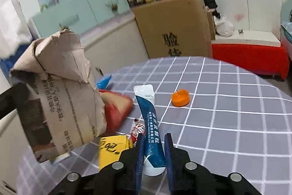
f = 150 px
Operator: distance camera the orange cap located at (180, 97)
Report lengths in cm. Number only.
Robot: 23.3
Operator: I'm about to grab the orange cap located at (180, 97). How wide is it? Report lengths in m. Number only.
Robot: 0.031
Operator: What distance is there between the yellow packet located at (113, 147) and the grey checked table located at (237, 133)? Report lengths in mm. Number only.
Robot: 156
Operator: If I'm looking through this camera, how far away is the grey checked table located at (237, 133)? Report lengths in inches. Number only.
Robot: 6.5
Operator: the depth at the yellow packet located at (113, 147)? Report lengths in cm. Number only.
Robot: 16.4
